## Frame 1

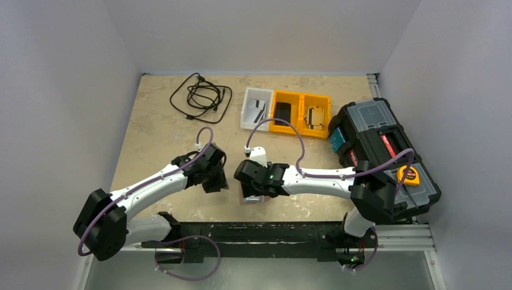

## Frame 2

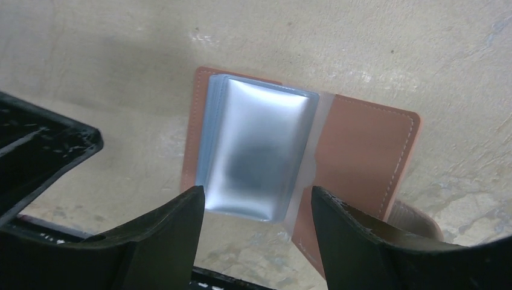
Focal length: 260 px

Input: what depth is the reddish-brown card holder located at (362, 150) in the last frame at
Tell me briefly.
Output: About 13.6 centimeters from the camera.
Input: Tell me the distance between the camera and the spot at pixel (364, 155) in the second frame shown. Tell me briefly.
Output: I'd say 13.4 centimeters.
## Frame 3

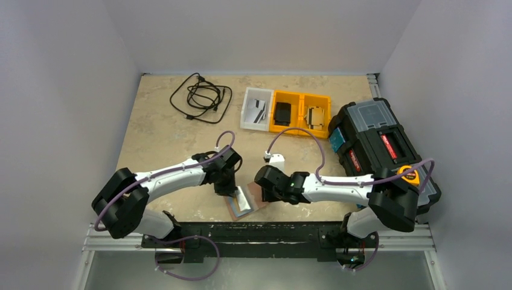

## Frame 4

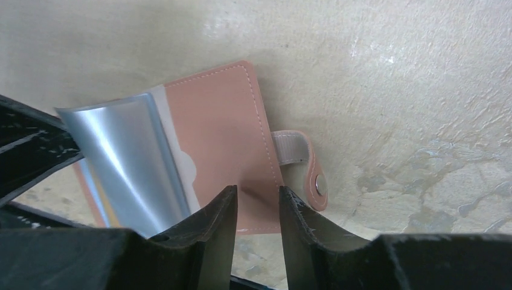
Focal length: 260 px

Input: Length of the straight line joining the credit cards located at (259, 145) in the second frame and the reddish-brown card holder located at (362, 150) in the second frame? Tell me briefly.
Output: Close to 6.6 centimeters.
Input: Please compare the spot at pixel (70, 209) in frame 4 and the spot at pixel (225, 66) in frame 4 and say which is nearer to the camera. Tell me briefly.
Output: The spot at pixel (225, 66) in frame 4 sits closer.
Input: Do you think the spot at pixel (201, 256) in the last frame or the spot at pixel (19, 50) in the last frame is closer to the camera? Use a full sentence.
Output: The nearer one is the spot at pixel (201, 256) in the last frame.
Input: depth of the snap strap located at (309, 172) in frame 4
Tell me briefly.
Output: Maybe 14.3 centimeters.
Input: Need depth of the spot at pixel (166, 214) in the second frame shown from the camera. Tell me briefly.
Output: The depth is 9.5 centimeters.
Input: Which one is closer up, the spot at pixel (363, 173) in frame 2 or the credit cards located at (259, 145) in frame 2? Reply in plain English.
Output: The spot at pixel (363, 173) in frame 2, by the look of it.
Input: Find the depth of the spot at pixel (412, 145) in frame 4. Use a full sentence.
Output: The camera is 14.7 centimeters from the spot at pixel (412, 145) in frame 4.
